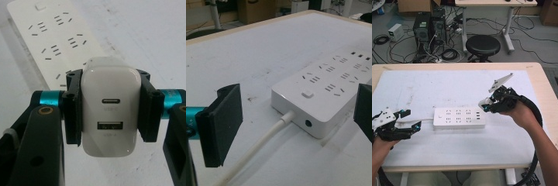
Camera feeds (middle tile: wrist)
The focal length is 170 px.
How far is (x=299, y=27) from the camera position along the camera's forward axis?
515 mm

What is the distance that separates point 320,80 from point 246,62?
6.37 inches

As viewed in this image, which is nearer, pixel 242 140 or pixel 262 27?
pixel 242 140

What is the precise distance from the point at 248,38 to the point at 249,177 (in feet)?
1.167

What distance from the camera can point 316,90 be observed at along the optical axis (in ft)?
0.706

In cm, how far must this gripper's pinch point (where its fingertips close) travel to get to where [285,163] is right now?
8.4

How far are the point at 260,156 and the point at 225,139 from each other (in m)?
0.099

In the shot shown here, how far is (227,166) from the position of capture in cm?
16.4

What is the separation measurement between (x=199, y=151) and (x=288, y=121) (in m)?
0.100

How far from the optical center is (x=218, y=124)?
0.075m

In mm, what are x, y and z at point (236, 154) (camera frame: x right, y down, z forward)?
(-44, 64, 175)

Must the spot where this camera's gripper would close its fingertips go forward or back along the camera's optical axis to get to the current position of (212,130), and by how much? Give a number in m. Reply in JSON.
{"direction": "back", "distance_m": 0.041}

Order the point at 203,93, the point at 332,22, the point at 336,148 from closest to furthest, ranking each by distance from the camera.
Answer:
the point at 336,148 → the point at 203,93 → the point at 332,22

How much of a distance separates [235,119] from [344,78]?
0.632ft

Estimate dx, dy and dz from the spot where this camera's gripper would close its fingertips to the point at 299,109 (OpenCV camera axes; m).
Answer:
(0.010, 0.013, 0.078)

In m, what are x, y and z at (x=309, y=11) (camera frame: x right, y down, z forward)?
(0.137, -0.366, 0.743)

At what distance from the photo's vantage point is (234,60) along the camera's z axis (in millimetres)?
336

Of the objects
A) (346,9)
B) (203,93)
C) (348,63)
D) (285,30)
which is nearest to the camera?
(203,93)

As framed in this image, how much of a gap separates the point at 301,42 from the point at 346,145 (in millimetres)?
305

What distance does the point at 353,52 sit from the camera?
31.5 cm

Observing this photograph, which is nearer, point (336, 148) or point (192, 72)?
point (336, 148)

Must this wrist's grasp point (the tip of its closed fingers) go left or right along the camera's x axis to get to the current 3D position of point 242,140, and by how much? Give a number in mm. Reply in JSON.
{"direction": "left", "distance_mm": 54}

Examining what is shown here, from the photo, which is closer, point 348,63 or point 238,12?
point 348,63

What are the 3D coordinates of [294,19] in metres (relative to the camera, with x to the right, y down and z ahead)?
(0.056, -0.256, 0.583)

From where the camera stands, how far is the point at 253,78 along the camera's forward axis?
0.946 ft

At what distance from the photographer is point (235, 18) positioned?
115.03 inches

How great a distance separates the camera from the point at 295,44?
41.0 cm
